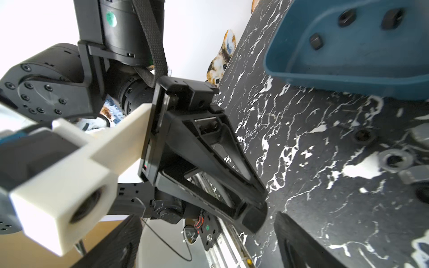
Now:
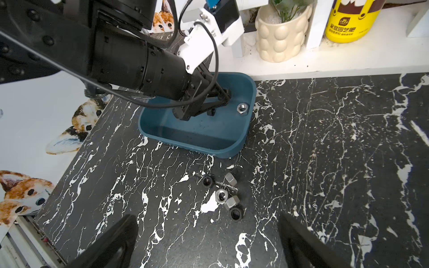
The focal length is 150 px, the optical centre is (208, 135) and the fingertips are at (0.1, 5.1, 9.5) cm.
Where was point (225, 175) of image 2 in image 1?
[411, 128]
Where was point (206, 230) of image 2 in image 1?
[349, 199]
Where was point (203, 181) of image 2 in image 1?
[353, 135]
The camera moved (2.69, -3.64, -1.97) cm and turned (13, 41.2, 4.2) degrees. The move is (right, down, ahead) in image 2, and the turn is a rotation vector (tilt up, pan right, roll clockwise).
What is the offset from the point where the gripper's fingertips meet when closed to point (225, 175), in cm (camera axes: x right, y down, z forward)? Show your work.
Same point in image 1: (411, 128)
Lens distortion: small, but non-square pixels can throw off triangulation
Estimated depth: about 26.8 cm
Right of the camera: about 3.1 cm
Down from the camera: about 6.5 cm
Offset = (right, down, depth) - fingertips = (3.1, 6.5, 26.8) - (0.1, 5.1, 9.5) = (3.0, 1.4, 17.3) cm
Between the fingers? no
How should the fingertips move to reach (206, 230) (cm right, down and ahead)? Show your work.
Same point in image 1: (349, 199)
Lens distortion: small, but non-square pixels can throw off triangulation
Estimated depth: about 26.3 cm
Right of the camera: about -0.3 cm
Down from the camera: about 15.5 cm
Offset = (right, down, depth) - fingertips = (-0.3, 15.5, 26.3) - (0.1, 5.1, 9.5) = (-0.4, 10.4, 16.8) cm
Between the fingers? no
